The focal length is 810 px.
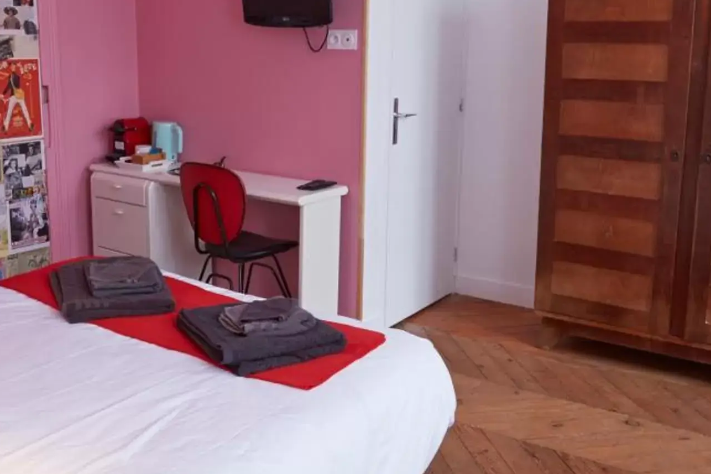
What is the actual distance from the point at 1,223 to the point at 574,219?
258 centimetres

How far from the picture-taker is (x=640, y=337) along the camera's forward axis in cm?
351

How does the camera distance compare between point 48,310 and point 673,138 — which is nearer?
point 48,310

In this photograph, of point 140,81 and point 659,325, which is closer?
point 659,325

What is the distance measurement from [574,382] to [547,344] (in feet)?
1.35

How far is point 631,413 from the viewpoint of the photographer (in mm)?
3203

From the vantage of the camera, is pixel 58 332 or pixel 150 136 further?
pixel 150 136

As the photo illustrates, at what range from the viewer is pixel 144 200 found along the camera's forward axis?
3.78m

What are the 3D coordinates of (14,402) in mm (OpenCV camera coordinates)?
(-773, 371, 1832)

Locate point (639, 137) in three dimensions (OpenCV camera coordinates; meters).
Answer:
(1.16, -0.41, 3.32)

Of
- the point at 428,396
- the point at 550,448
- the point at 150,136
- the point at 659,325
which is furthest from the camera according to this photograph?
the point at 150,136

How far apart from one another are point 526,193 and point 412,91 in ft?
2.84

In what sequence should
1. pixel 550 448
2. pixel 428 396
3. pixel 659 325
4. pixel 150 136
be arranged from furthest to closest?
pixel 150 136
pixel 659 325
pixel 550 448
pixel 428 396

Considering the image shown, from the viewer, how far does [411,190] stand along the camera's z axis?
159 inches

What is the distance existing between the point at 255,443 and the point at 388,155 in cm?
230

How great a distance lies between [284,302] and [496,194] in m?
2.34

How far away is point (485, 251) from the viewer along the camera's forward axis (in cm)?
447

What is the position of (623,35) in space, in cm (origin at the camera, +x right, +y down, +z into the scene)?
(109, -82, 326)

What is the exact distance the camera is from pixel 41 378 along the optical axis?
1.96 m

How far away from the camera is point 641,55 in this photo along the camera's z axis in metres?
3.24

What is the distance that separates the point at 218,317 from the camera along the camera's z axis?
7.32 ft

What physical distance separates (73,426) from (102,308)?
0.65 meters

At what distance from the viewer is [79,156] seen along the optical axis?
157 inches
